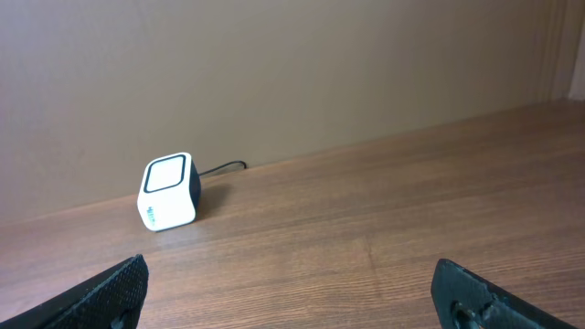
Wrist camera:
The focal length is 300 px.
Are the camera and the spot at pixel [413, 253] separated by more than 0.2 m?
yes
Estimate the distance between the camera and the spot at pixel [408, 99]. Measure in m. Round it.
The spot at pixel [408, 99] sits about 0.58 m away.
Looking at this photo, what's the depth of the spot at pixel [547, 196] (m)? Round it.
Roughly 0.36 m from the viewpoint.
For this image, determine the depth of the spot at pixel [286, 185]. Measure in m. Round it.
Looks like 0.53 m.
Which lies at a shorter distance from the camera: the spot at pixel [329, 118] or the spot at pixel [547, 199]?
The spot at pixel [547, 199] is closer.
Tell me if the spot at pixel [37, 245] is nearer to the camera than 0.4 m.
no
